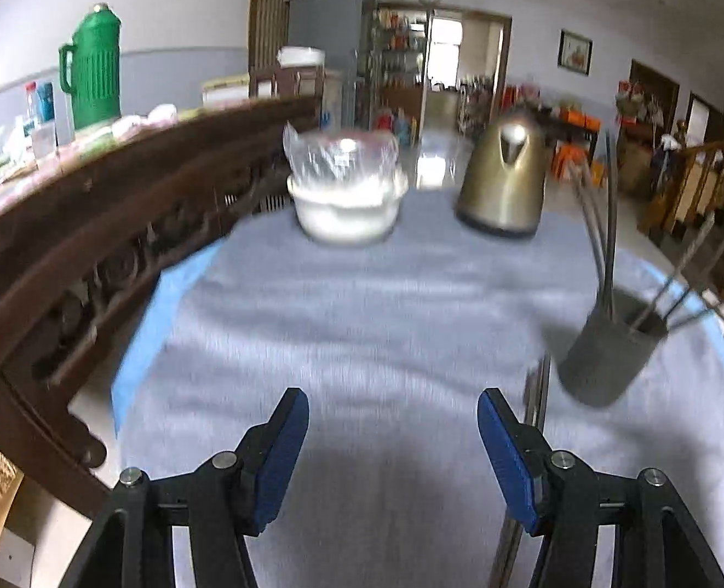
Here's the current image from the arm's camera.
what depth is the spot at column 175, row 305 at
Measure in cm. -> It's roughly 35.1 cm from the lens.
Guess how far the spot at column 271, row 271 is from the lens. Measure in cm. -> It's 42.7 cm away.
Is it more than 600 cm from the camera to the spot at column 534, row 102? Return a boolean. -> False
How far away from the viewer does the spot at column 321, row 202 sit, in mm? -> It's 431 mm away.
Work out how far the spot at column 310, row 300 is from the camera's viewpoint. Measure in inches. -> Roughly 15.0 in from the viewpoint.
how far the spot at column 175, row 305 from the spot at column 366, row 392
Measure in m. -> Around 0.244 m.
